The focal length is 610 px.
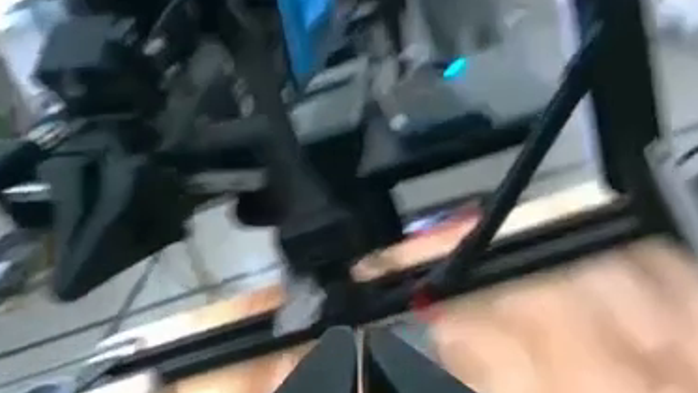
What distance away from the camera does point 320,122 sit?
1.127 m

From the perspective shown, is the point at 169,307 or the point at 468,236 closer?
the point at 468,236

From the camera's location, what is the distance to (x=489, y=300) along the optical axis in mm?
676

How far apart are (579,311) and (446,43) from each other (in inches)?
121.34

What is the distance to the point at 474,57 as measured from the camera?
4.890 ft

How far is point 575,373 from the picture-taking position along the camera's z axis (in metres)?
0.530

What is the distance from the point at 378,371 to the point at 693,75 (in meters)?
4.181

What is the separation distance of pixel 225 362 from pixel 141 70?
50.5 centimetres

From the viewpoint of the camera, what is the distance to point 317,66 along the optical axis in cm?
112.6

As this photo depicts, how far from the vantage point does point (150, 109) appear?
1.061 ft

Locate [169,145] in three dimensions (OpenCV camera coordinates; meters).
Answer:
(-0.098, -0.028, 0.326)

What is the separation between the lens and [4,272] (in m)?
4.061

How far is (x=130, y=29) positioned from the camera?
0.984ft

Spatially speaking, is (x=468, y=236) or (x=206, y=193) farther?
(x=468, y=236)

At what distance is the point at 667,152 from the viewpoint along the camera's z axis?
2.126ft

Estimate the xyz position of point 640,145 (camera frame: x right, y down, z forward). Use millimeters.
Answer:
(299, -51, 653)

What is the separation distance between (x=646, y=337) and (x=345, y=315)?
31.7cm

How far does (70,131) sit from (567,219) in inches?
23.33

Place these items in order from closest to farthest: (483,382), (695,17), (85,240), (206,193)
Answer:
1. (85,240)
2. (206,193)
3. (483,382)
4. (695,17)

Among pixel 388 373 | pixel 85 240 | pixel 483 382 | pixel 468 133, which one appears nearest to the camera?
pixel 388 373

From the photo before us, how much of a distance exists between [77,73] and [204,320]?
2.007 ft

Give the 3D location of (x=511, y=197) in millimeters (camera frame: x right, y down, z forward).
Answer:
(173, 2, 667)
